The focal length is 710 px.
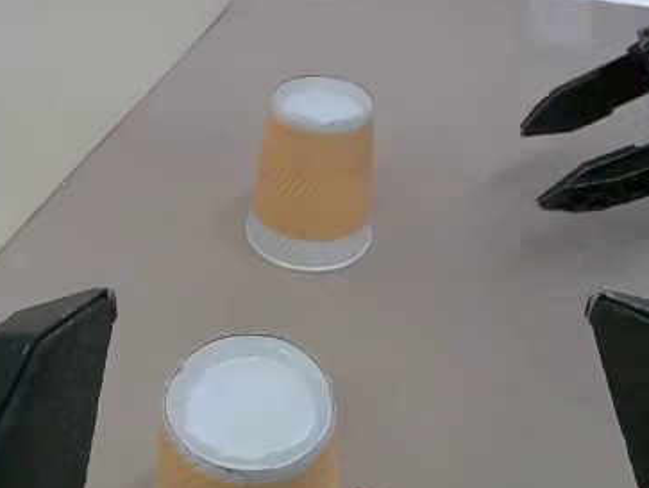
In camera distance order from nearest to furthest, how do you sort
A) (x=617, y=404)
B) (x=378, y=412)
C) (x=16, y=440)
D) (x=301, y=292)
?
(x=16, y=440) → (x=617, y=404) → (x=378, y=412) → (x=301, y=292)

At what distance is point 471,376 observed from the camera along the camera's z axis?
1.098 ft

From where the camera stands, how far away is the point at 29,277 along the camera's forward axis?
1.188 feet

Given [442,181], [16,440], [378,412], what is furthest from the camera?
[442,181]

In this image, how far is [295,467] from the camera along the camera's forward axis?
19.6 cm

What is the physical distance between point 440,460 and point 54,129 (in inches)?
13.37

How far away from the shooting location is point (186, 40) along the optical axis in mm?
602

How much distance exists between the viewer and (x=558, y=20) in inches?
27.31

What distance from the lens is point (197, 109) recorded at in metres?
0.510

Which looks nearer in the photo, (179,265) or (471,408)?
(471,408)

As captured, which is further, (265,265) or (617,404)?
(265,265)

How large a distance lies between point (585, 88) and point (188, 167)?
0.809ft

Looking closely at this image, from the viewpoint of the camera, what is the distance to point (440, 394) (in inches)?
12.76

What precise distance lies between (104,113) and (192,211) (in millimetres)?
135

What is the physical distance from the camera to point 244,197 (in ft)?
1.416

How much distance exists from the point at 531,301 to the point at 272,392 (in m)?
0.207

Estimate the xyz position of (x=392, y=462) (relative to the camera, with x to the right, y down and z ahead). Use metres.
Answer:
(0.028, 0.091, 0.293)

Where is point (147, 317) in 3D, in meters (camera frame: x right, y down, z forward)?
(-0.088, 0.037, 0.347)

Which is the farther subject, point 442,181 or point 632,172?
point 442,181

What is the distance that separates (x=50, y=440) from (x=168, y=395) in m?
0.137

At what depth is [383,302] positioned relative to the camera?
369 mm

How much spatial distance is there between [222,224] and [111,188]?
77 millimetres

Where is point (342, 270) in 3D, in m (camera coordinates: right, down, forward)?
(0.010, 0.015, 0.386)
